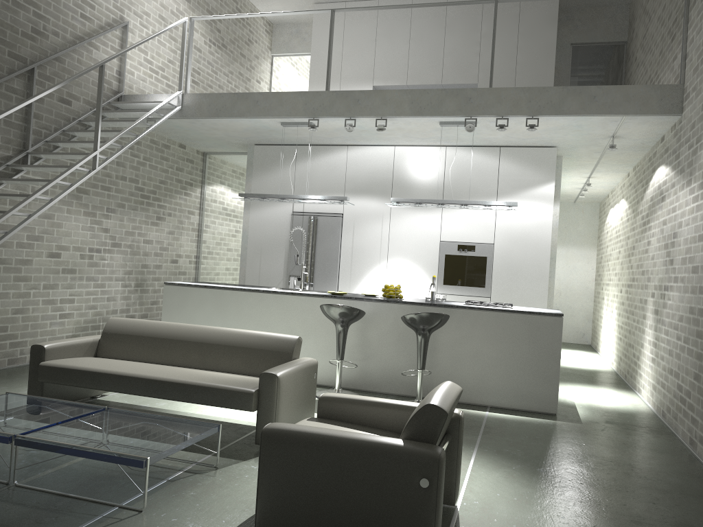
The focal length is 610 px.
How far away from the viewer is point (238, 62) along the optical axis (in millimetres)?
10777

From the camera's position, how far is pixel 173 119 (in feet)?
25.1

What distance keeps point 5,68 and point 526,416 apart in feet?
20.2

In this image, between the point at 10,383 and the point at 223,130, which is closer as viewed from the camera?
the point at 10,383

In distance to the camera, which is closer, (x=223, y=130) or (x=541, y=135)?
(x=541, y=135)

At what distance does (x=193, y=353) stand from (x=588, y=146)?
17.9ft

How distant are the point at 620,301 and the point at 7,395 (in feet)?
26.7

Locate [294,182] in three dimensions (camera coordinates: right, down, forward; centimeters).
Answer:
(-81, -116, 869)

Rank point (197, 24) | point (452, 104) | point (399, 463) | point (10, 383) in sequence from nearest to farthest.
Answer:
1. point (399, 463)
2. point (10, 383)
3. point (452, 104)
4. point (197, 24)

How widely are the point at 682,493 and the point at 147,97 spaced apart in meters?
7.00

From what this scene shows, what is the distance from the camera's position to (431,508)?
2.54m

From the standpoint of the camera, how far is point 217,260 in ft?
31.9

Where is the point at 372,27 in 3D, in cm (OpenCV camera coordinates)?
(37, -412, 1065)

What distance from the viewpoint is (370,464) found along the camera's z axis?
2610 mm

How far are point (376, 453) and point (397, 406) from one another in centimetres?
81

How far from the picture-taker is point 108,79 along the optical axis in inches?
298

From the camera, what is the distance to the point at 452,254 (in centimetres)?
804

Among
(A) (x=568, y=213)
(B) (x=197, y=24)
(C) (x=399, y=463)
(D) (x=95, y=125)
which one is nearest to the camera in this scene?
(C) (x=399, y=463)

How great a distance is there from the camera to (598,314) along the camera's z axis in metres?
11.8

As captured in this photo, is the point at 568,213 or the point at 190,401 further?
the point at 568,213

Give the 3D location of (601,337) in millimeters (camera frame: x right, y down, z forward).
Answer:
(4599, 1360, 11221)

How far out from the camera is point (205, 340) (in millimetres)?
5010

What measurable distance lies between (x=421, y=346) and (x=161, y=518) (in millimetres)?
3191
